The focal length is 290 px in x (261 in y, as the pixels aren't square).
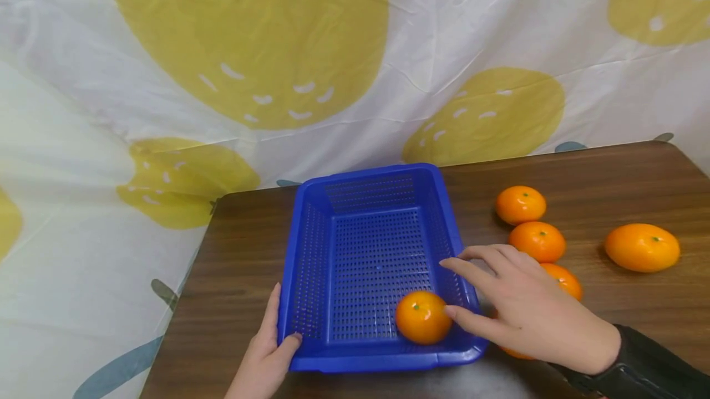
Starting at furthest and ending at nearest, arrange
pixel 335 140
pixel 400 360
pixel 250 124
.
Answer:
pixel 335 140 > pixel 250 124 > pixel 400 360

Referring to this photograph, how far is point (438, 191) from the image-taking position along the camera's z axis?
0.48 m

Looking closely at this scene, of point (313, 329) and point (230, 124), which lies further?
point (230, 124)

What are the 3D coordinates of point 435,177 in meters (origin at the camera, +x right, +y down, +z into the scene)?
(0.131, -0.045, 0.496)

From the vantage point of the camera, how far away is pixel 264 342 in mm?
352

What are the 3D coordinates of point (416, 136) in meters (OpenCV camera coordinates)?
(0.108, -0.135, 0.544)

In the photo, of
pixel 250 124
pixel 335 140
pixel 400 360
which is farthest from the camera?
pixel 335 140

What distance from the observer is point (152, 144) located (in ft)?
1.62

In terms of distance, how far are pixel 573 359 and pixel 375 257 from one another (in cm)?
32.8

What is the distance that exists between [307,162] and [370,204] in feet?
0.56

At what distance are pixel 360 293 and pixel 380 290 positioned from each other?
1.39 inches

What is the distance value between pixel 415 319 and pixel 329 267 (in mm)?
203

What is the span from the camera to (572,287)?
14.93 inches

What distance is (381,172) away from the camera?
534 millimetres

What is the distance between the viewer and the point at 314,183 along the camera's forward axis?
0.55 metres

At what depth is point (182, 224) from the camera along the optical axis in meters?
0.60

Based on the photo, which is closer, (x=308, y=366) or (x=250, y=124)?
(x=308, y=366)

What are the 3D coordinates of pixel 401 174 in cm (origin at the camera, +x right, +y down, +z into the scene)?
(7.9, -5.4, 54.2)

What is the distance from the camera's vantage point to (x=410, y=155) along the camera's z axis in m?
0.61

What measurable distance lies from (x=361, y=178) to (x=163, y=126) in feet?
1.15

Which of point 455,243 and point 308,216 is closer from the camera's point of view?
point 455,243

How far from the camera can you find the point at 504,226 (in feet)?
1.71

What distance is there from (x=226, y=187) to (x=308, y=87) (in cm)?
37.5
